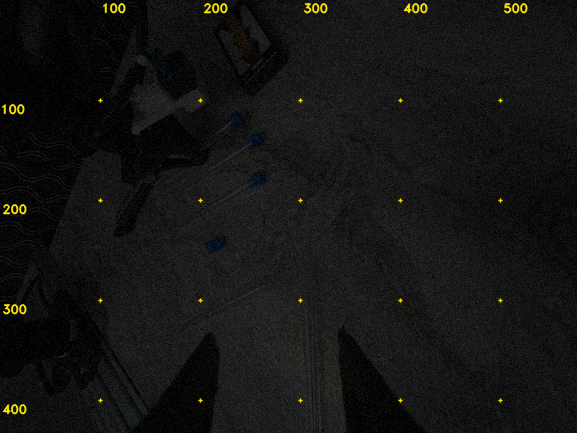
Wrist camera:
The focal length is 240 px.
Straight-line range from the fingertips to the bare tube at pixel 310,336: 6.5 inches.
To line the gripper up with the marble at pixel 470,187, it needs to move 6.4 inches right.
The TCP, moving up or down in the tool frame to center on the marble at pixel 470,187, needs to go 0.5 inches up.
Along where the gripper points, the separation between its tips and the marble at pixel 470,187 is 5.3 inches.
